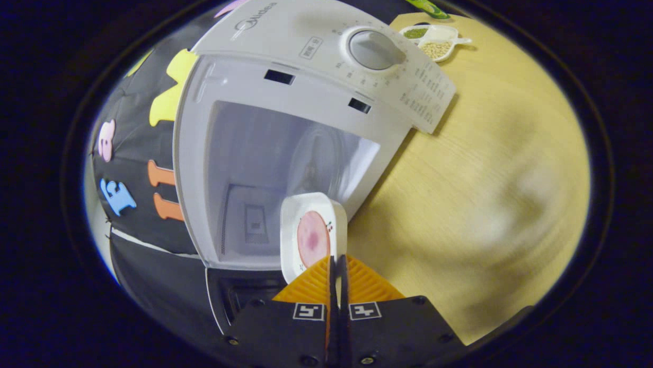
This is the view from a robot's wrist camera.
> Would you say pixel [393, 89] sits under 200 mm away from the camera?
Yes.
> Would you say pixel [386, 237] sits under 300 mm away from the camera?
Yes.
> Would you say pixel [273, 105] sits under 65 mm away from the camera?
No.
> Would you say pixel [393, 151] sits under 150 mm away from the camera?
No.
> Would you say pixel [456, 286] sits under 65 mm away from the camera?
No.
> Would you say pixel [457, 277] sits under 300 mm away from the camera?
Yes.
